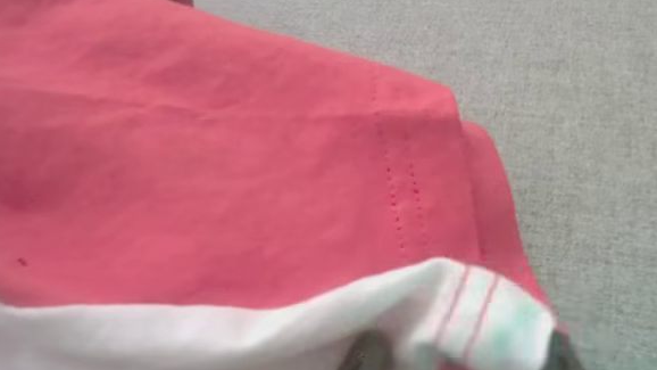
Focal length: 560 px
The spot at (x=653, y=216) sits 13.0 centimeters from the camera.
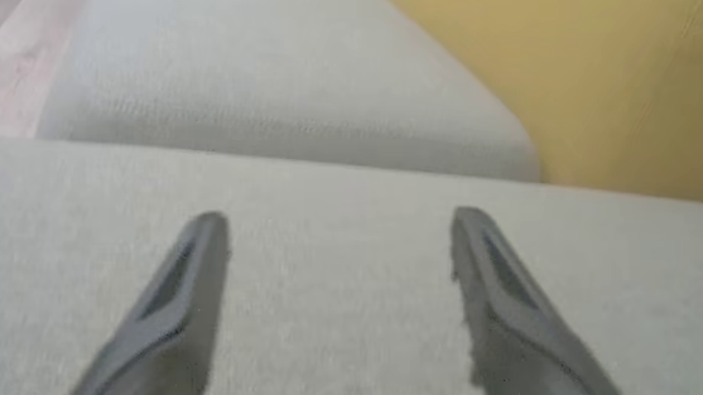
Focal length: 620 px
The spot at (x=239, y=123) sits 61.2 centimeters from the camera.
